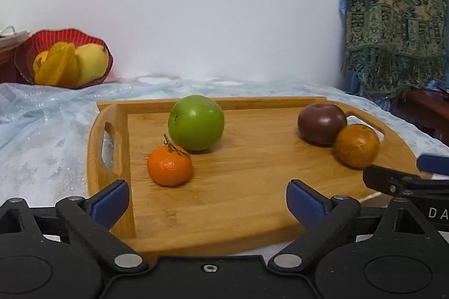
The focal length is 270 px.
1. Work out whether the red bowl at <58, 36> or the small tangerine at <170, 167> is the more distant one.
The red bowl.
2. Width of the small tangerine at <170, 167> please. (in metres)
About 0.042 metres.
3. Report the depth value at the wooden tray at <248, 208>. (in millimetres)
About 218 millimetres.
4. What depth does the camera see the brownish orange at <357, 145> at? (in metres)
About 0.265 metres.
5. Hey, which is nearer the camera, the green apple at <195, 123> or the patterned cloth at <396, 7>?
The green apple.
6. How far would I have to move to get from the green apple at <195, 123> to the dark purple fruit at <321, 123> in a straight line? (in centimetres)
About 15.6 centimetres.
